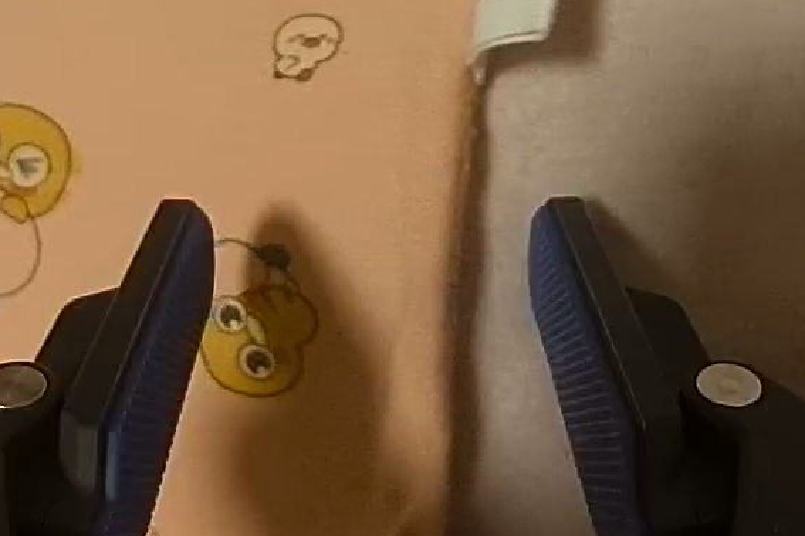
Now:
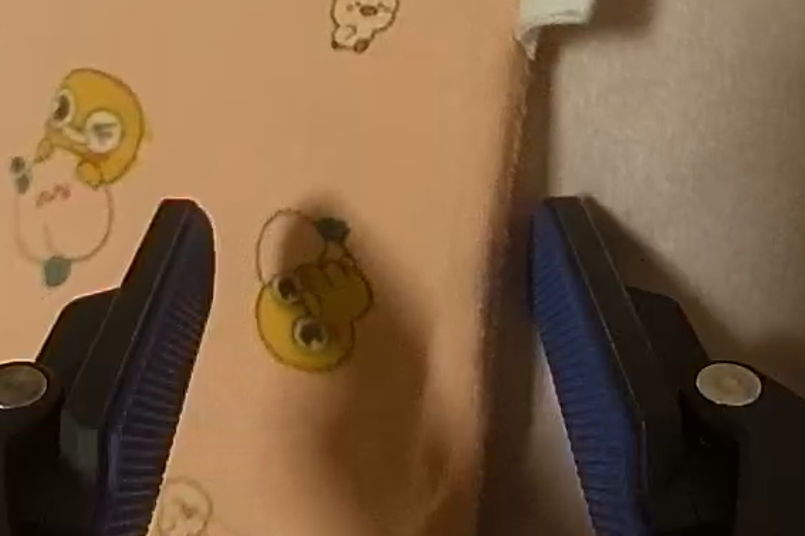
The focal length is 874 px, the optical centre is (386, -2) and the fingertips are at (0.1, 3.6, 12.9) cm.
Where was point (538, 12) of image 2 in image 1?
[495, 33]
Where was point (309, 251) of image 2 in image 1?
[251, 277]
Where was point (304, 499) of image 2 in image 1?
[258, 525]
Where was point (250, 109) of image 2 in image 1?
[188, 139]
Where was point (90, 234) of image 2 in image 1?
[16, 269]
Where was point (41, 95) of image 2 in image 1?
out of view
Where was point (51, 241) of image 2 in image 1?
out of view
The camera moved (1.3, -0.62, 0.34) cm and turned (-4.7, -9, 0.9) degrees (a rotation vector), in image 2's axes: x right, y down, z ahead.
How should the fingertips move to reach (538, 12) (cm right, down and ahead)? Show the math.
Match in image 1: (495, 33)
Lens distortion: small
Corrected for the turn = (495, 33) rotated by (4.7, 9, -0.9) degrees = (639, -42)
Disparity in x = 639 − 538 = 101 px
Pixels from centre = 639 − 386 = 253 px
Depth = (focal length × move right − pixels from centre × move ahead) / disparity = (874 × 1.3 − 253 × 0.34) / 101 = (1136.2 − 86.02) / 101 = 1050.18 / 101 = 10.4 cm
Right of the camera = (x − centre x) × depth / focal length = (538 − 386) × 10.4 / 874 = 1.8 cm
Down from the camera = (y − centre y) × depth / focal length = (12 − (-2)) × 10.4 / 874 = 0.2 cm
Offset = (right, down, depth) − fingertips = (1.8, 0.2, 10.4) − (0.1, 3.6, 12.9) = (1.7, -3.4, -2.5) cm
Between the fingers? no
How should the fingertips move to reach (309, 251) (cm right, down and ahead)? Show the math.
Match in image 1: (251, 277)
Lens distortion: small
Corrected for the turn = (251, 277) rotated by (4.7, 9, -0.9) degrees = (395, 198)
Disparity in x = 395 − 309 = 86 px
Pixels from centre = 395 − 386 = 9 px
Depth = (focal length × move right − pixels from centre × move ahead) / disparity = (874 × 1.3 − 9 × 0.34) / 86 = (1136.2 − 3.06) / 86 = 1133.14 / 86 = 13.2 cm
Right of the camera ≈ -1.2 cm
Down from the camera ≈ 4.0 cm
Offset = (right, down, depth) − fingertips = (-1.2, 4.0, 13.2) − (0.1, 3.6, 12.9) = (-1.3, 0.4, 0.3) cm
Between the fingers? yes
